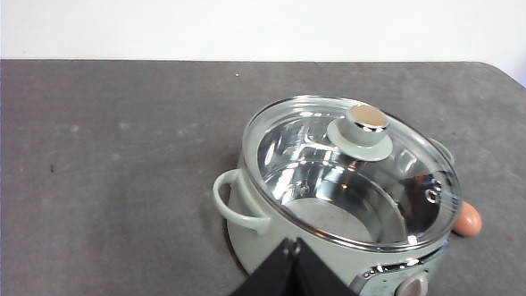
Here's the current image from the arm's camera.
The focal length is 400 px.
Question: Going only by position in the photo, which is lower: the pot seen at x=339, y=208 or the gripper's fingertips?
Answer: the gripper's fingertips

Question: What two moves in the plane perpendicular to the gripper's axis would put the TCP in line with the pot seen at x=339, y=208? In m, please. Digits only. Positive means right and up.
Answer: [0.062, -0.163]

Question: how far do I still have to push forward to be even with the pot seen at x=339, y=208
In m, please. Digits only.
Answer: 0.366

